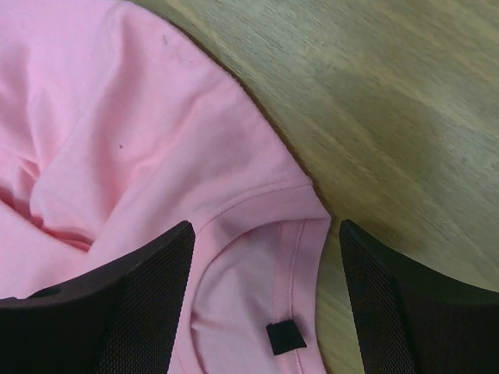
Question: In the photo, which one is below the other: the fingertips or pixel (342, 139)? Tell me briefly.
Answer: The fingertips appear below pixel (342, 139) in the photo.

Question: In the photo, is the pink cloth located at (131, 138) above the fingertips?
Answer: Yes.

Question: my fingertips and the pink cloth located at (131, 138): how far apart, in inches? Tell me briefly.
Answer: Looks like 4 in.

